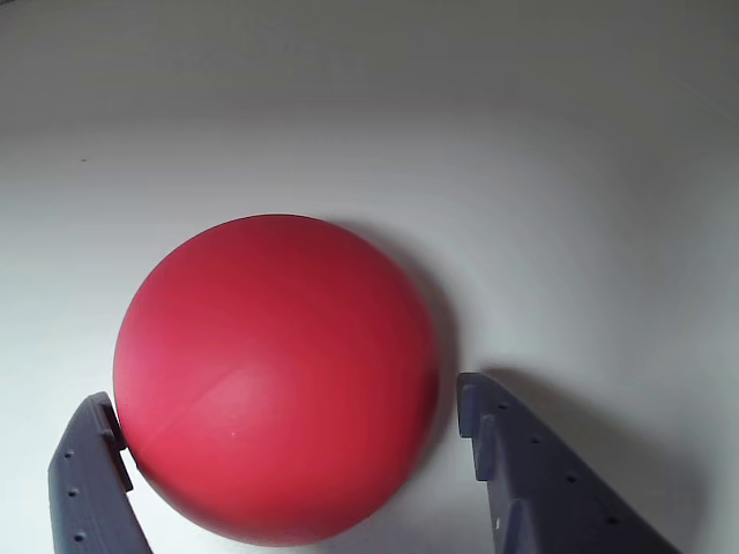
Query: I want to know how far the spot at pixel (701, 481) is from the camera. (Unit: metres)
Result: 0.131 metres, roughly.
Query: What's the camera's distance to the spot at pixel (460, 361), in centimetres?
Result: Estimated at 14.0 centimetres.
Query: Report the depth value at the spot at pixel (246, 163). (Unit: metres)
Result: 0.154 metres, roughly.
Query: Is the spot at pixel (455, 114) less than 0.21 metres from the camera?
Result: yes
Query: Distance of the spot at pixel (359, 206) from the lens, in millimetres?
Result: 149 millimetres or so.
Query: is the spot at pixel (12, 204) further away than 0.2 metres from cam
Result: no
